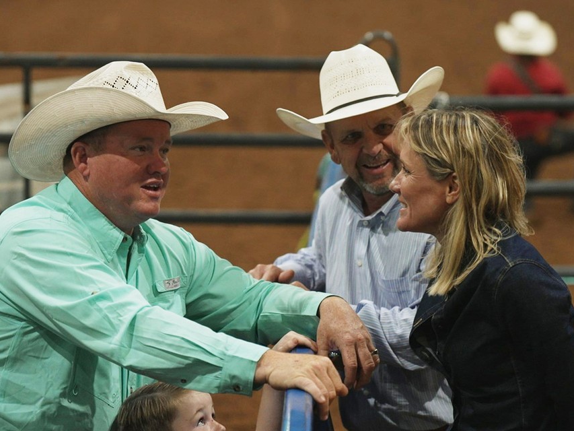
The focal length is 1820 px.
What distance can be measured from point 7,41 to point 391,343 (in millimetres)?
25612

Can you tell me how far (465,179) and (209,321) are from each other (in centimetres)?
157

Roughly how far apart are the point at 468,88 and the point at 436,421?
859 inches

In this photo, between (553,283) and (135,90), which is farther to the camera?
(135,90)

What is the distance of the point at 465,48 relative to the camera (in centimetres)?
3034

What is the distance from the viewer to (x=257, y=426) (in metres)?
5.63

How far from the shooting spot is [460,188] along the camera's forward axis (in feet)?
16.4

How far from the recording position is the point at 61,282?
16.2ft

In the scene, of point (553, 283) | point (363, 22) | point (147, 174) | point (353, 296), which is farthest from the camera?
point (363, 22)

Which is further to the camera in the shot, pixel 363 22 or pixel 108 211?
pixel 363 22

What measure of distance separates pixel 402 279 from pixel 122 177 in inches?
46.4

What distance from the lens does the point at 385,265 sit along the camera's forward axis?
20.5 ft

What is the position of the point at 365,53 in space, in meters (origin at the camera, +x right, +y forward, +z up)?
(0.30, 6.93, 0.61)

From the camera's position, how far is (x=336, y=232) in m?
6.75

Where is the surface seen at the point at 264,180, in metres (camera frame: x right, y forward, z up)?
(-0.27, 22.16, 0.42)

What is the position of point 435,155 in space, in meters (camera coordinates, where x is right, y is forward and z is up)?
(0.41, 5.10, 0.17)

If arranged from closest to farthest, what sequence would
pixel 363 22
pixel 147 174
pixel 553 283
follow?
pixel 553 283
pixel 147 174
pixel 363 22

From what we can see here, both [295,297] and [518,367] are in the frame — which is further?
[295,297]

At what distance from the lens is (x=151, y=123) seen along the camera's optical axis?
5.57 metres

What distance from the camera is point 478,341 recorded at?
15.7 feet

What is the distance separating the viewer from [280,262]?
7098 mm

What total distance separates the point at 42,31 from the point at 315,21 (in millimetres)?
4762

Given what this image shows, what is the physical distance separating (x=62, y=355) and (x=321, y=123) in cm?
213
